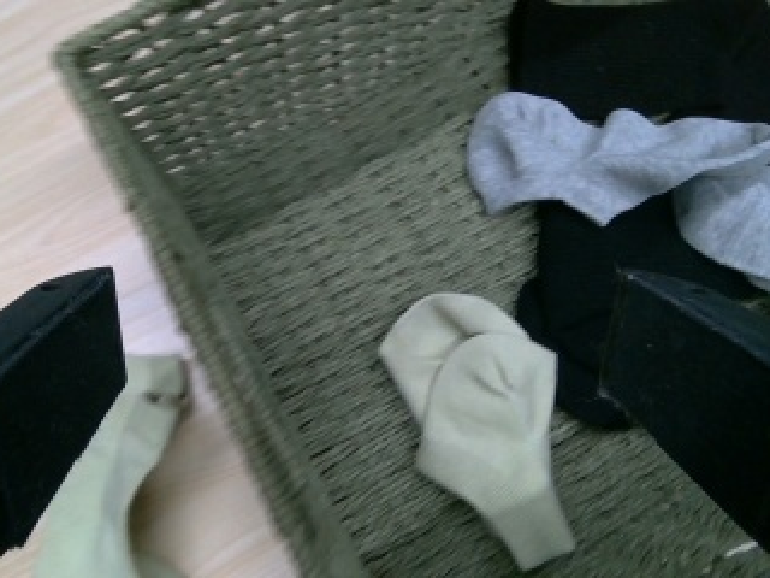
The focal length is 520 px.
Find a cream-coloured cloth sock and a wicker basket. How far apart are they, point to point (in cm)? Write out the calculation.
Cream-coloured cloth sock: pixel (472, 372), depth ≈ 23.2 cm
Wicker basket: pixel (277, 111), depth ≈ 27.0 cm
Offset in the image plane ≈ 15.7 cm
Depth offset = 27.0 − 23.2 = 3.8 cm
Straight-line distance = √(offset in the image plane² + depth offset²) = √(15.7² + 3.8²) = 16.2 cm
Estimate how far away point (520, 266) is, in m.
0.267
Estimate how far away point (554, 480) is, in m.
0.240
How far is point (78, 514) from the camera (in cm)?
24.1
